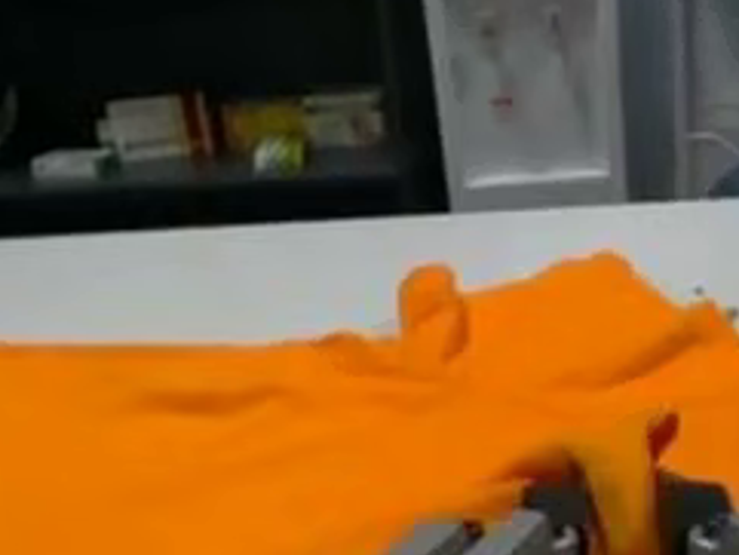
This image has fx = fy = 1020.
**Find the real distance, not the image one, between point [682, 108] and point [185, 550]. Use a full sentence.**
A straight line from point [682, 108] to point [185, 550] would be 152.9 cm long.

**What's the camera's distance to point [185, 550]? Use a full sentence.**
Seen from the camera, point [185, 550] lies at a depth of 37.9 cm.

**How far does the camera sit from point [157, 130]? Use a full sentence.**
The estimated depth of point [157, 130] from the camera is 198.8 cm.

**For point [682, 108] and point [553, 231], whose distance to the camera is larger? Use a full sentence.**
Of point [682, 108] and point [553, 231], the one farther from the camera is point [682, 108].

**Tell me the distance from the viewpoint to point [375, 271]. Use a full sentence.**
The camera's distance to point [375, 271] comes out to 58.0 cm.

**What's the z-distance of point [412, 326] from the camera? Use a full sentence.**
The distance between the lens and point [412, 326] is 48.7 cm.

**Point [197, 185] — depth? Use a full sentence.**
Looking through the camera, point [197, 185] is about 183.3 cm away.

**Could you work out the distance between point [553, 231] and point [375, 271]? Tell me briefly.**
Straight-line distance, point [553, 231] to point [375, 271]: 10.6 cm.

